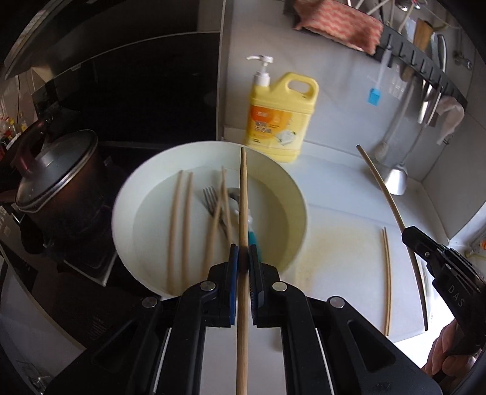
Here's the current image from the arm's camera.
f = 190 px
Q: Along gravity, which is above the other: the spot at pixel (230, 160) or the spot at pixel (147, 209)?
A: The spot at pixel (230, 160).
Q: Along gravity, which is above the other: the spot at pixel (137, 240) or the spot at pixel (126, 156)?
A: The spot at pixel (137, 240).
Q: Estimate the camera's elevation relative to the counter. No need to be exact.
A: Approximately 27 cm.
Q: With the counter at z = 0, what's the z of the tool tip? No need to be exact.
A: Approximately 15 cm.
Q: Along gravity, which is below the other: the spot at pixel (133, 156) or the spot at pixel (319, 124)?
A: The spot at pixel (133, 156).
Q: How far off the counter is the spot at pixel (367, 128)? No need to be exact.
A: Approximately 13 cm.
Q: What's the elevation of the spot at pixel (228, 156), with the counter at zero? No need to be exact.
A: Approximately 5 cm.
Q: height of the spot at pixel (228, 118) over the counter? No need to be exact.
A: Approximately 6 cm.
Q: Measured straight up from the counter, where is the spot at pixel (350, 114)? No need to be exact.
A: Approximately 15 cm.
